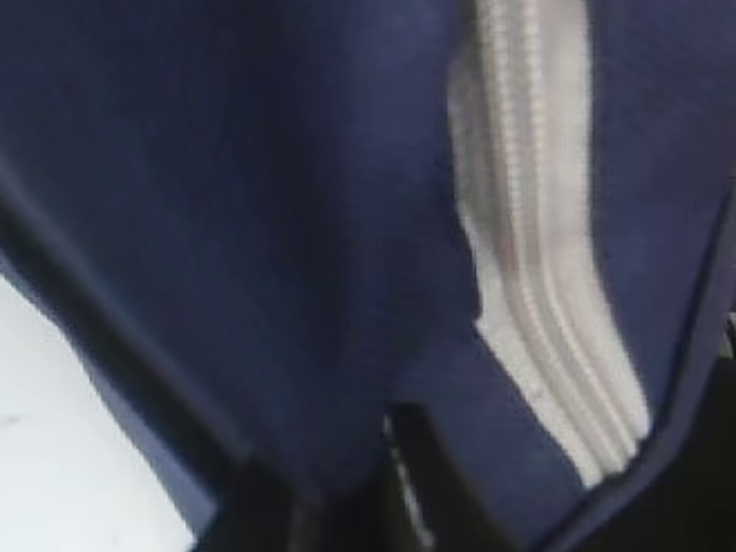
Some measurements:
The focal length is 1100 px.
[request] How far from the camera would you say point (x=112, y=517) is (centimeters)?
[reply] 30.7
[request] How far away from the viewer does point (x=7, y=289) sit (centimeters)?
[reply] 30.7
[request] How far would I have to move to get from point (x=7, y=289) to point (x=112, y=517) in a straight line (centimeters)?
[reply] 7.0
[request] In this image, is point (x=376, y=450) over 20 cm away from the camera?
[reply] no
